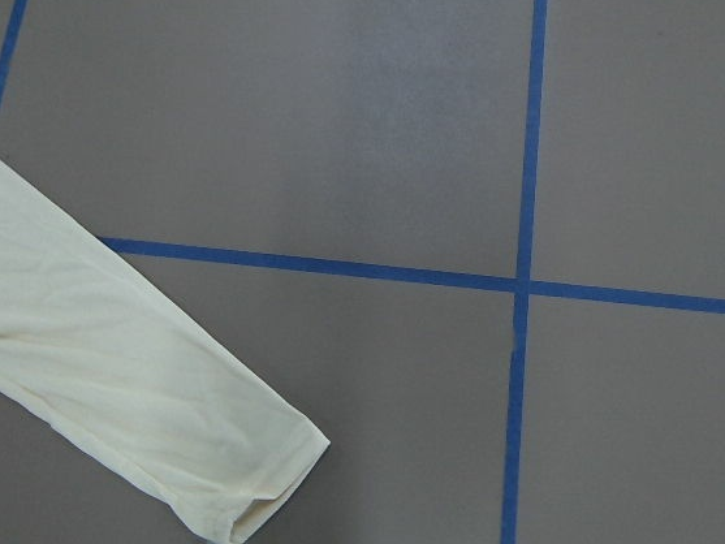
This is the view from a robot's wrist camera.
The distance from the camera to point x=38, y=96 is 45.6 cm.
Point x=523, y=339 and point x=432, y=175 are 13.3 cm apart.
In camera coordinates, point x=168, y=431 has a depth of 40.7 cm.
Point x=432, y=175 is at a depth of 43.6 cm.
The range from the camera to point x=523, y=339 is 41.2 cm.
From the viewpoint of this photo, point x=477, y=43 is 45.4 cm away.
Taking depth into account, point x=477, y=43 and point x=38, y=96 are 33.2 cm apart.
